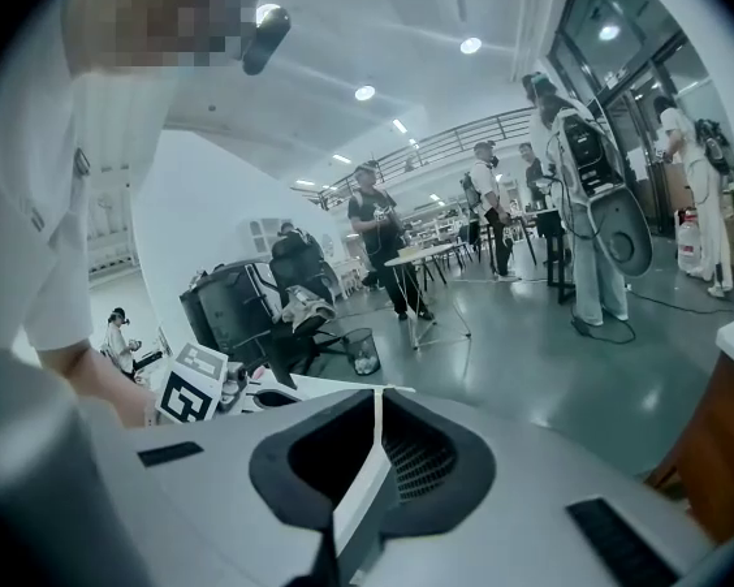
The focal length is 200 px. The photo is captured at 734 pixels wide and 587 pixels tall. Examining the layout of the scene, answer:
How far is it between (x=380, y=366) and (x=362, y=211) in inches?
55.40

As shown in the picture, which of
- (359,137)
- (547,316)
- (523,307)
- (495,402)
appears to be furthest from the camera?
(359,137)

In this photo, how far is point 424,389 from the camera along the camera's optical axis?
1.038 meters

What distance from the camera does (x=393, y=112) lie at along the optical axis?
5295mm

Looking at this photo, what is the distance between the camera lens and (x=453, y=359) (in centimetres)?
118.7

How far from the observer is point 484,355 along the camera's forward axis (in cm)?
109.1

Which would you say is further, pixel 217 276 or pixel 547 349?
pixel 217 276

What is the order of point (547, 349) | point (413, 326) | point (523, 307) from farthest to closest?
point (413, 326), point (523, 307), point (547, 349)

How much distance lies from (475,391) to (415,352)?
2.011 feet

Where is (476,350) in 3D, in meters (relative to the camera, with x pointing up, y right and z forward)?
(-0.385, 0.728, 1.171)

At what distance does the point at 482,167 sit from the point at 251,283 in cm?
274.6

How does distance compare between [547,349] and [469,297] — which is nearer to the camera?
[547,349]

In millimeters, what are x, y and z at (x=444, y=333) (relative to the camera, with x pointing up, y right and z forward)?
(-340, 644, 1552)

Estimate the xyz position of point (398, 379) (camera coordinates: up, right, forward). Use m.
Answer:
(-0.563, 0.204, 1.215)

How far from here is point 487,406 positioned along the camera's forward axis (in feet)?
2.466

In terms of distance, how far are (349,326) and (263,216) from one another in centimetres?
262.0

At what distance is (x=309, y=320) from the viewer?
1430 mm

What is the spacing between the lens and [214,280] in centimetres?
145.2

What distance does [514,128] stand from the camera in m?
4.017

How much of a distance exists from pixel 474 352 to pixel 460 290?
1.426m

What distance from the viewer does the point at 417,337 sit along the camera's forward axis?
1.649 meters

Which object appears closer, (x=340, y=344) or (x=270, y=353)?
(x=270, y=353)

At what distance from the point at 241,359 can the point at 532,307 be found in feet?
8.475
